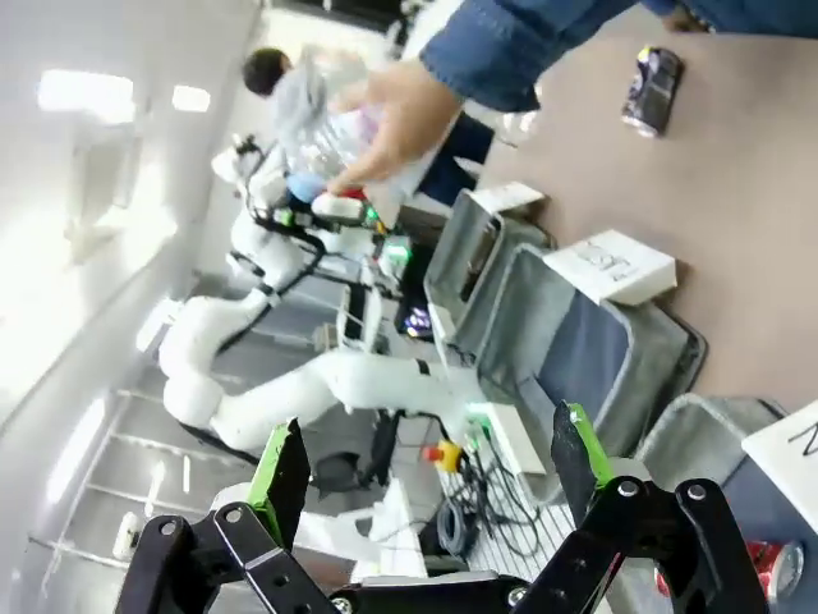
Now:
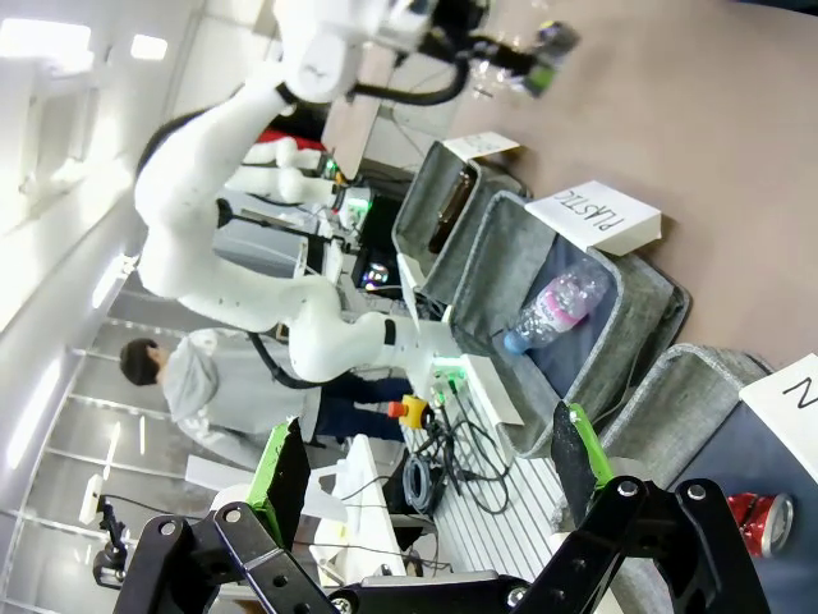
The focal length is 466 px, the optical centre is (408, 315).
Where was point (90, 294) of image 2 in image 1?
[134, 338]
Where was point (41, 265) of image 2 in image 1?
[85, 310]
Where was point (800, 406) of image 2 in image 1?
[806, 453]
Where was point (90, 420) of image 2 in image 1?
[132, 458]
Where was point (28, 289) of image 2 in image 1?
[73, 331]
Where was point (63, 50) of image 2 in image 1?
[104, 99]
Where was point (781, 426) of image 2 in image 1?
[783, 476]
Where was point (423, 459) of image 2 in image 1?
[458, 504]
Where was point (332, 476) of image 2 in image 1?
[369, 519]
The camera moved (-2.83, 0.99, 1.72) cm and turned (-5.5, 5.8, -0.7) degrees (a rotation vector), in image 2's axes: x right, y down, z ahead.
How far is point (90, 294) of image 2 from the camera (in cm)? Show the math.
Same point in image 1: (134, 338)
Lens distortion: too large to triangulate
Estimated depth ≈ 332.2 cm
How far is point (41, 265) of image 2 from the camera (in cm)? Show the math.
Same point in image 1: (85, 310)
Lens distortion: too large to triangulate
Estimated depth ≈ 234.1 cm
